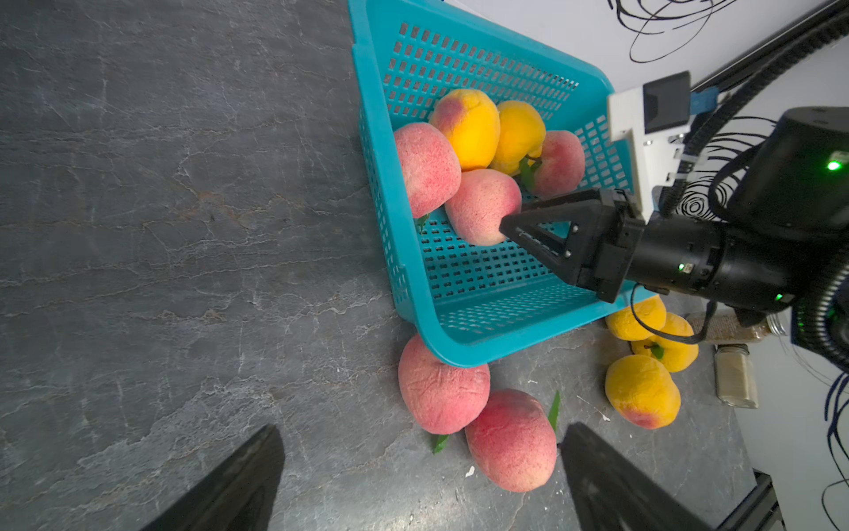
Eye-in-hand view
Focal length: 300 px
The straight-line distance between the gripper tips and the teal basket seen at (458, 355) is 8.2 cm.
The Euclidean distance from the gripper fingertips to the pink peach is 21.6 cm.
